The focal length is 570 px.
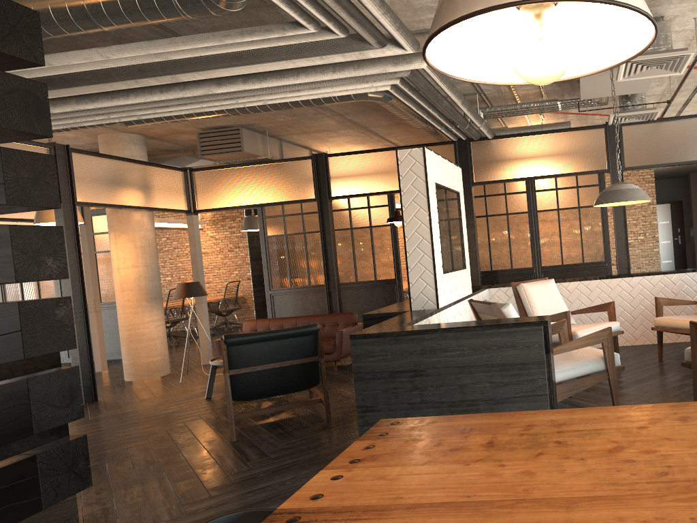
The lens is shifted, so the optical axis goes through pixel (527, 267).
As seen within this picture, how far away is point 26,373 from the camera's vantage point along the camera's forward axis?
2.89 metres

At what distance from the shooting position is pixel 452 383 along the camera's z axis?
330 centimetres

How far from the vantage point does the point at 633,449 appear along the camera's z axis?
125 cm

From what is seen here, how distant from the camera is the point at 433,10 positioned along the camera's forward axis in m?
4.30

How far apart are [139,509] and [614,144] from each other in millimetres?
6009

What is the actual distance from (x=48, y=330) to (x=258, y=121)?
4.71 metres

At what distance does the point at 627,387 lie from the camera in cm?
476

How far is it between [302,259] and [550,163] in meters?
4.29

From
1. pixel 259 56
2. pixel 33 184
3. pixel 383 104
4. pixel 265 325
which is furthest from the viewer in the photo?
pixel 265 325

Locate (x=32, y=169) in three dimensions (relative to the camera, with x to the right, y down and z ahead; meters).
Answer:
(-2.59, -0.51, 2.95)

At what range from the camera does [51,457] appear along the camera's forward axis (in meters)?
2.93

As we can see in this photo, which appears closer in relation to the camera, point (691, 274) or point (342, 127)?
point (691, 274)

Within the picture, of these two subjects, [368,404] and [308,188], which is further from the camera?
[308,188]

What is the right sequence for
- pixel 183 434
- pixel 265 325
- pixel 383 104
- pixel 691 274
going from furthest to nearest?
pixel 265 325 > pixel 691 274 > pixel 383 104 > pixel 183 434

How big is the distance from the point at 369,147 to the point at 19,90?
647 cm

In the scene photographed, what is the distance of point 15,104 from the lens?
289cm

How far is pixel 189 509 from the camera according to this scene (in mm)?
3058

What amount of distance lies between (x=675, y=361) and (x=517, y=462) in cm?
460

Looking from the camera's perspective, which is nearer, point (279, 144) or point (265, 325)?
point (265, 325)

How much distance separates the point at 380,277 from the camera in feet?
28.7

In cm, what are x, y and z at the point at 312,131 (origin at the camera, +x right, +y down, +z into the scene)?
(-298, -188, 782)

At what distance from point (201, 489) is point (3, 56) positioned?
8.34 ft

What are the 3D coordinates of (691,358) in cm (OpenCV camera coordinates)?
(115, 64, 398)
